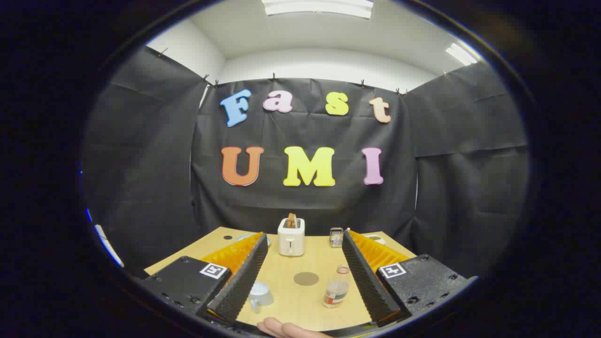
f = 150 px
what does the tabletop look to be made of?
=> Light wood, or a wood-look laminate
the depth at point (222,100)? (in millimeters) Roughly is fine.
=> 1071
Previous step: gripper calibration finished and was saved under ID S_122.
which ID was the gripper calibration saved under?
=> S_122
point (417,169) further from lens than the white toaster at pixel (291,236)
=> yes
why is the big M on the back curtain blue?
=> It's not blue, it's yellow-green
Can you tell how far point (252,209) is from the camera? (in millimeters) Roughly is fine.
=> 989
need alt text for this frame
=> Fisheye view of a gripper over a wooden table with small kitchen items, in front of a black curtain with colorful letters.
